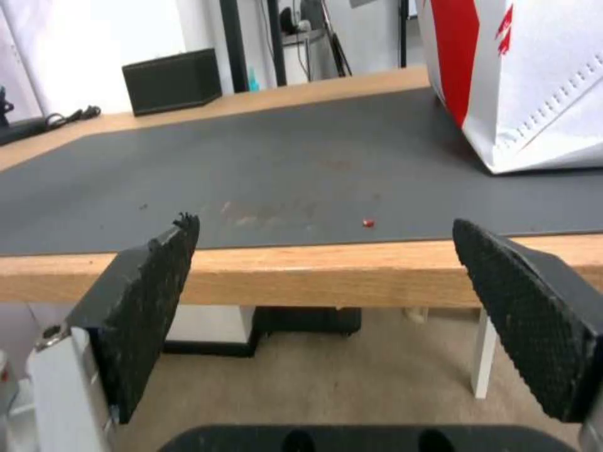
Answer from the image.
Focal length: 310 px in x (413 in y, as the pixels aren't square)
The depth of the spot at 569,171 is 251 millimeters.
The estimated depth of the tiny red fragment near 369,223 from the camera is 243 millimeters.
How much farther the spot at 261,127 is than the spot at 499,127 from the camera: 253 millimeters.
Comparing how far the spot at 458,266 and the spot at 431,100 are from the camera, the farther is the spot at 431,100.
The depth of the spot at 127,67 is 762 millimeters.
